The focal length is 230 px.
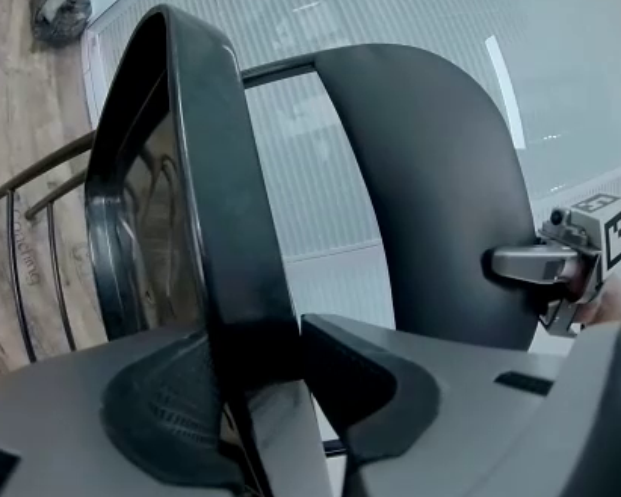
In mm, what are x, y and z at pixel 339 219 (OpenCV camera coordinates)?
(78, -76, 616)

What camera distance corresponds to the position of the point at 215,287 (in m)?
0.078

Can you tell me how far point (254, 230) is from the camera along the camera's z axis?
3.59 inches

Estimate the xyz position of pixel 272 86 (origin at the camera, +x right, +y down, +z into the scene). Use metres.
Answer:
(-0.088, -0.426, 0.500)

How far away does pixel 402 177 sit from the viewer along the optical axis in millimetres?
219

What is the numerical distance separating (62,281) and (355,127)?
0.795 metres

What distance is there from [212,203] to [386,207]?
183mm

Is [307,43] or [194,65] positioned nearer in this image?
[194,65]

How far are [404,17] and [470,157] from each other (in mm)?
531

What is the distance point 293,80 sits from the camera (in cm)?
49.3

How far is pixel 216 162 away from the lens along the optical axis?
3.22 inches

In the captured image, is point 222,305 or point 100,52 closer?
point 222,305

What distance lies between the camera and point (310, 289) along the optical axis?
696 millimetres

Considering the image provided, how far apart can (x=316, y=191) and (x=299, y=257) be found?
7.78 inches

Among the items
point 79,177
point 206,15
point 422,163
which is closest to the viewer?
point 422,163

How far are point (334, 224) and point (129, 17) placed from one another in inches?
42.06

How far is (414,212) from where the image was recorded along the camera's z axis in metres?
0.224

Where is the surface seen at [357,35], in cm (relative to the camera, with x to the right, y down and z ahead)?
(14.7, -53.8, 43.7)

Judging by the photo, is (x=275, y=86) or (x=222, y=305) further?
(x=275, y=86)

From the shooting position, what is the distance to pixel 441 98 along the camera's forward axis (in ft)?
0.699

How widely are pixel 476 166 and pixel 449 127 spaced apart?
0.054 metres

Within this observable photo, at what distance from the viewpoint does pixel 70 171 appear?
45.0cm

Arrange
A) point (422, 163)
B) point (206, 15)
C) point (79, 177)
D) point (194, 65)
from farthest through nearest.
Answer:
point (206, 15), point (79, 177), point (422, 163), point (194, 65)
